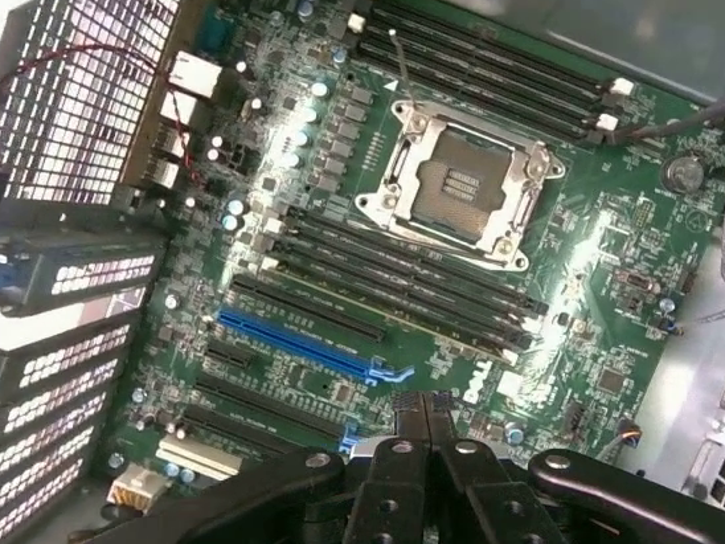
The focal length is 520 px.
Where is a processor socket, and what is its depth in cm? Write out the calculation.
Pixel: (462, 181)
Endpoints: (390, 159), (531, 212)
Apparent span = sqrt((531 - 390)^2 + (212 - 159)^2) = 151 px
Real span: about 8.3 cm
Distance = focal length * real span / apparent span = 520 * 8.3 / 151 = 28.6 cm
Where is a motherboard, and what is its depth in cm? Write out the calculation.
Pixel: (412, 209)
Endpoints: (162, 200), (674, 314)
Apparent span = sqrt((674 - 162)^2 + (314 - 200)^2) = 525 px
Real span: about 29.7 cm
Distance = focal length * real span / apparent span = 520 * 29.7 / 525 = 29.4 cm
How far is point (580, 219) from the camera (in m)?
0.295
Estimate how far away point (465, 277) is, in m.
0.292
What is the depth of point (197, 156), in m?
0.295
